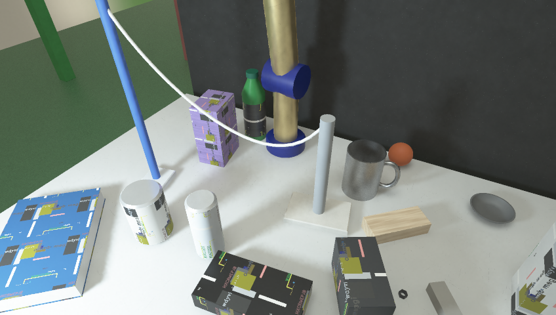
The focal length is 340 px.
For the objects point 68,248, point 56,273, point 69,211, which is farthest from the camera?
point 69,211

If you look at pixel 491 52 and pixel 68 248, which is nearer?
pixel 68 248

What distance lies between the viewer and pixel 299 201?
71.2cm

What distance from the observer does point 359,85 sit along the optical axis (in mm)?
852

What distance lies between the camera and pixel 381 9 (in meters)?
0.728

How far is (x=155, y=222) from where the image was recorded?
61.2 cm

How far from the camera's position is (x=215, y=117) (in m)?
0.733

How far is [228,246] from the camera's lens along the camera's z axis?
64.4 centimetres

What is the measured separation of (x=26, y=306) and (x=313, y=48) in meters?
0.783

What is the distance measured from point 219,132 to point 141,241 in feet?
0.916

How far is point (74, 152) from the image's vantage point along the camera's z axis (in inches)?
94.12

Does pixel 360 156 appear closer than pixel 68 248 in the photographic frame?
No

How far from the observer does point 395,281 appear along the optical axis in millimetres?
584

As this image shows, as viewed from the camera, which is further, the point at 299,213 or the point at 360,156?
the point at 360,156

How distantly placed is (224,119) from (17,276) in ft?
1.544

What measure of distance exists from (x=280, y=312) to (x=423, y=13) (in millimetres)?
633

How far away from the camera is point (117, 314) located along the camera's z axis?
0.544 metres

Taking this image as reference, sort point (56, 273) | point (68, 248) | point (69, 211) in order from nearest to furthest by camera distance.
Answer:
point (56, 273)
point (68, 248)
point (69, 211)

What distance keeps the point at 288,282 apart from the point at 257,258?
9.7cm

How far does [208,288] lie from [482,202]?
0.589m

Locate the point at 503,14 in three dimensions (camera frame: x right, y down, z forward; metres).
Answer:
(0.421, -0.268, 0.631)

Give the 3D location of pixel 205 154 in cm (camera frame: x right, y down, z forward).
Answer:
(-17.5, -0.7, 81.6)

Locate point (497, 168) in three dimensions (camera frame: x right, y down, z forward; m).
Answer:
(0.522, 0.027, 0.801)
